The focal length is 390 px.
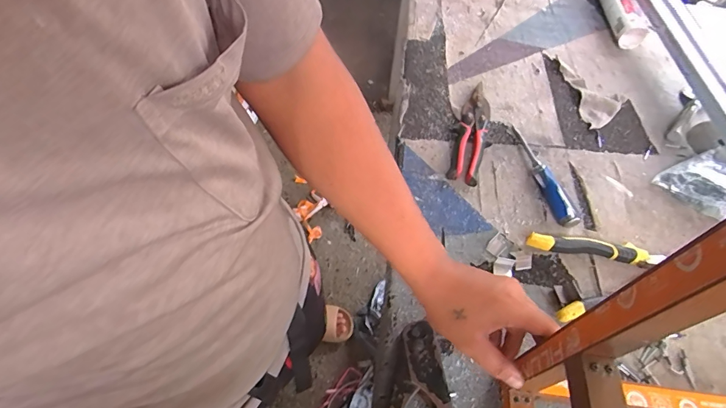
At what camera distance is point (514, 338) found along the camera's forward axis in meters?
0.39

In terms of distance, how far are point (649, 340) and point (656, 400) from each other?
8.94 inches

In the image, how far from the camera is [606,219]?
0.56 metres

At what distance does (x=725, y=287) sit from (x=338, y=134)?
26.0 cm

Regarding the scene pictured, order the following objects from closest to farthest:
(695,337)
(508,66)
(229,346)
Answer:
(229,346) < (695,337) < (508,66)

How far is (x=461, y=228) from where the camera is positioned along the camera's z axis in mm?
542

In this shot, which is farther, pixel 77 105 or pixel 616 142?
pixel 616 142

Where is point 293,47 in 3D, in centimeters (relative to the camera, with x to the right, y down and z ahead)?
(-5.1, -11.5, 28.9)

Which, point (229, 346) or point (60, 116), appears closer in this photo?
point (60, 116)

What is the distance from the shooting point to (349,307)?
4.254 ft

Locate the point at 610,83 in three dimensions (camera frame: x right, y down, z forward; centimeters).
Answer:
(47.7, -23.2, 75.9)

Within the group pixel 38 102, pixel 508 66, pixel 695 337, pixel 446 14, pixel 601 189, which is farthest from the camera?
pixel 446 14

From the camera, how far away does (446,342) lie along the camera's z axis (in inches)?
17.80

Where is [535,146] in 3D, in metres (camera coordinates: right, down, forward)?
(0.281, -0.094, 0.643)

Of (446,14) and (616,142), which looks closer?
(616,142)

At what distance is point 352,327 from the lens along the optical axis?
48.87 inches

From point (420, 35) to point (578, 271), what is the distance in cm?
54.3

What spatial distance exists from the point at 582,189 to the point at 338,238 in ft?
3.11

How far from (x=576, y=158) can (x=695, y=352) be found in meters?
0.30

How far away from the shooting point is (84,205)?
0.17 m

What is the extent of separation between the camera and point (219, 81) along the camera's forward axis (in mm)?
194

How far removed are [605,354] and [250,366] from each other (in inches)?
10.24

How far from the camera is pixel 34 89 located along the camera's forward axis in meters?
0.14
